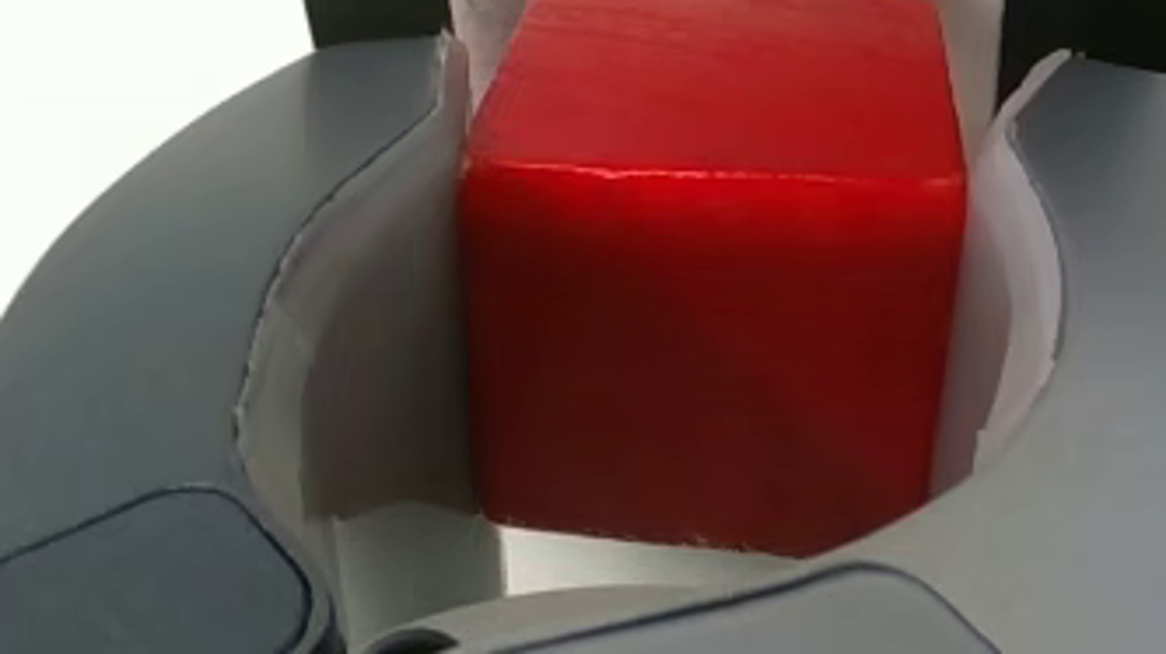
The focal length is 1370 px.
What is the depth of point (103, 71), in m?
0.178
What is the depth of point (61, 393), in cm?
8.4
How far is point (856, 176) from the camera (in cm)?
10.8
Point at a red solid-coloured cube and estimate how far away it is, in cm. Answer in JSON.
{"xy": [716, 180], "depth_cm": 11.0}
